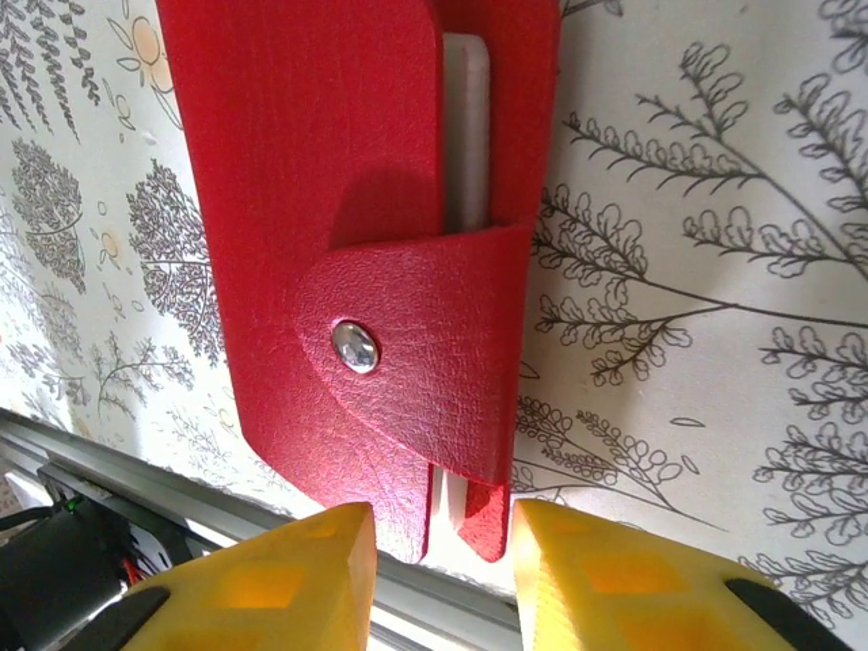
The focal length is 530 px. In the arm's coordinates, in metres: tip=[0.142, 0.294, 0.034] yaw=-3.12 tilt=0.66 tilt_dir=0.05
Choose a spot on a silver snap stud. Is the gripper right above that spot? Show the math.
Silver snap stud: pixel (357, 351)
Going straight down, the gripper lands at: (487, 481)
Offset right in the image ≈ -0.018 m
Offset up in the image ≈ 0.029 m
Image right, in the arm's axes = (cos(yaw), sin(yaw)) = (cos(-3.12), sin(-3.12)) = (-1.000, -0.022)
Image up, in the arm's axes = (-sin(yaw), cos(yaw)) = (0.022, -1.000)
Move = offset right × image right + offset up × image up = -0.018 × (-1.000, -0.022) + 0.029 × (0.022, -1.000) = (0.019, -0.029) m
New position = tip + move = (0.142, 0.294) + (0.019, -0.029) = (0.161, 0.265) m
Distance to move = √(0.019² + (-0.029)²) = 0.035 m
Lined up (within 0.02 m)? 0.035 ≥ 0.02, so no
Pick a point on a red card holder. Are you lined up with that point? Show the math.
Red card holder: pixel (312, 98)
Going straight down, the gripper lands at: (487, 481)
Offset right in the image ≈ -0.023 m
Offset up in the image ≈ 0.070 m
Image right, in the arm's axes = (cos(yaw), sin(yaw)) = (cos(-3.12), sin(-3.12)) = (-1.000, -0.022)
Image up, in the arm's axes = (-sin(yaw), cos(yaw)) = (0.022, -1.000)
Move = offset right × image right + offset up × image up = -0.023 × (-1.000, -0.022) + 0.070 × (0.022, -1.000) = (0.025, -0.069) m
New position = tip + move = (0.142, 0.294) + (0.025, -0.069) = (0.167, 0.225) m
Distance to move = √(0.025² + (-0.069)²) = 0.073 m
Lined up (within 0.02 m)? 0.073 ≥ 0.02, so no
